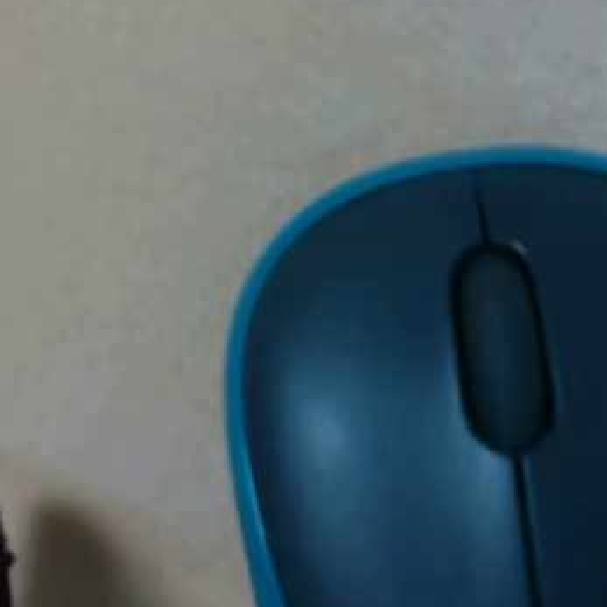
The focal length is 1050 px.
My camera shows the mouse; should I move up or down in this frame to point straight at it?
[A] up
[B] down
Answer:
[A]
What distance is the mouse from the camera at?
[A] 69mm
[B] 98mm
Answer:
[B]
